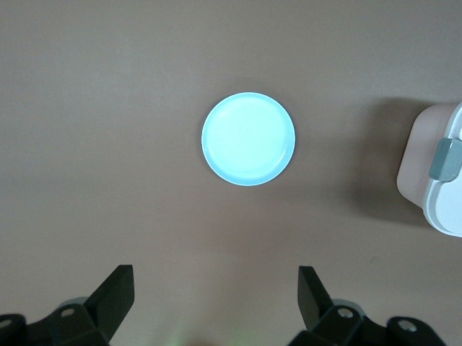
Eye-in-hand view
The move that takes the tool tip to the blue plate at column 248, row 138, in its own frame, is 4.1 cm right, 10.2 cm up and 41.3 cm forward.
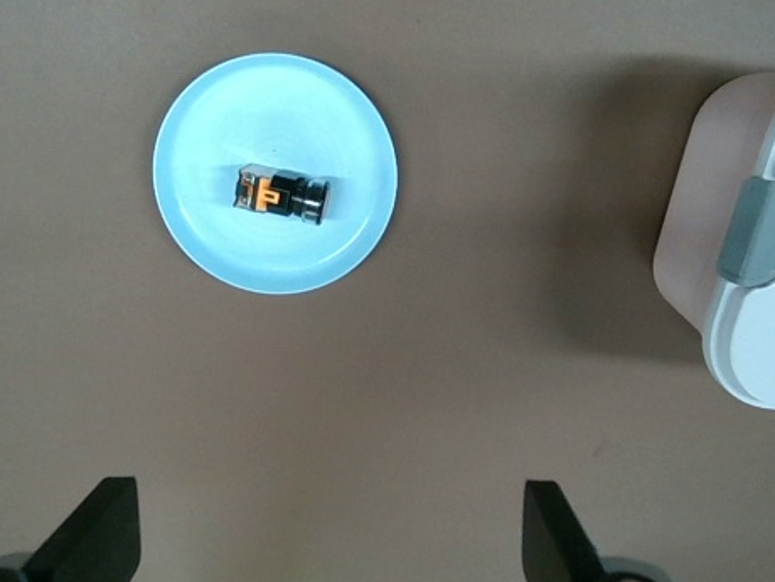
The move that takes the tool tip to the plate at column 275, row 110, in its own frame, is 6.4 cm left, 15.2 cm up and 34.4 cm forward.
